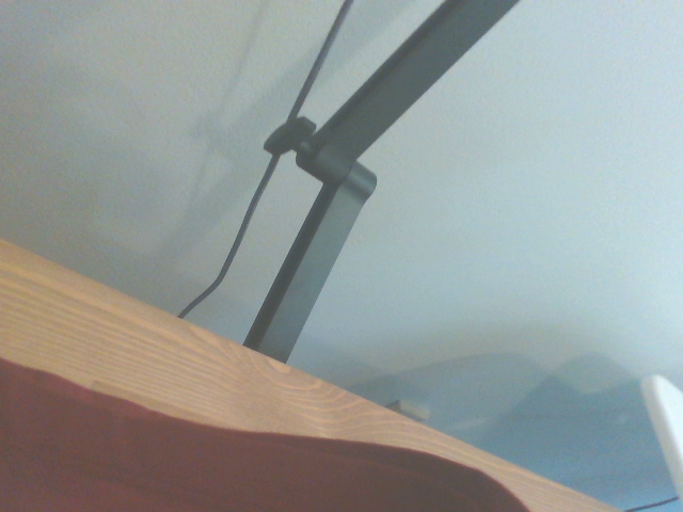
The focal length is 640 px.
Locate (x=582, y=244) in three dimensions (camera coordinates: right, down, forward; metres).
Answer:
(0.266, -0.021, 0.710)

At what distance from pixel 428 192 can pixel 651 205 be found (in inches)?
9.27

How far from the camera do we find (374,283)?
2.414 ft

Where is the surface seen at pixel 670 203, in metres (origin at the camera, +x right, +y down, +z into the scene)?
(0.343, -0.063, 0.672)

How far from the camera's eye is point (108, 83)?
537mm

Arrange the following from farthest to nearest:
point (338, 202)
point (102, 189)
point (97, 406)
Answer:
point (102, 189), point (338, 202), point (97, 406)

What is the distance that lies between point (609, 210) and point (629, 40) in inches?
7.59

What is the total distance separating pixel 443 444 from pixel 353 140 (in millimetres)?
199

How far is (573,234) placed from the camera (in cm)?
69.7

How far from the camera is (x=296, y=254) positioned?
1.346ft

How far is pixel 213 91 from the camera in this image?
1.807 ft

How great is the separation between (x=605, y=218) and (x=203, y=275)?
43.4 centimetres

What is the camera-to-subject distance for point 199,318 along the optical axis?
0.761 metres

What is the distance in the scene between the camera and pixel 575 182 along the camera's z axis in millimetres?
645

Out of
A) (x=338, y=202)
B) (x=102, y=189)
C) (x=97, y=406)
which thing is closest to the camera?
(x=97, y=406)

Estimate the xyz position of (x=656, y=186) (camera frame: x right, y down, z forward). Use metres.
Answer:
(0.319, -0.078, 0.654)

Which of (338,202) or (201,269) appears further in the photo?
(201,269)

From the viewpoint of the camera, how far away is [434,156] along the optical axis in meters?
0.611

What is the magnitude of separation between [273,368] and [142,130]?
0.331m

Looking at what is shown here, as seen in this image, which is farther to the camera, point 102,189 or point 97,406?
point 102,189

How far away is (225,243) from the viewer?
2.223 ft

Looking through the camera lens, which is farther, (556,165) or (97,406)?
(556,165)

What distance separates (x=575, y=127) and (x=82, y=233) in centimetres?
48.7
